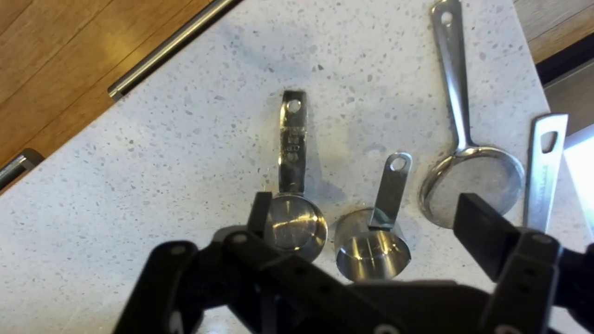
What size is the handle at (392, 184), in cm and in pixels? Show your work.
Physical size ≈ 6.3 cm
Edge pixels: (380, 229), (401, 152)
Size in the image = √((401 - 380)² + (229 - 152)²) = 80 px
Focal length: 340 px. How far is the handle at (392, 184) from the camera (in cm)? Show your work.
Distance = focal length × physical size / size in the image = 340 × 6.3 / 80 = 26.8 cm
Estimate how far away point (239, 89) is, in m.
0.227
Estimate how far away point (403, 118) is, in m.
0.235
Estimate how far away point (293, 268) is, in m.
0.092
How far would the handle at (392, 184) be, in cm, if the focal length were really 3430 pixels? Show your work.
Distance = focal length × physical size / size in the image = 3430 × 6.3 / 80 = 270.1 cm
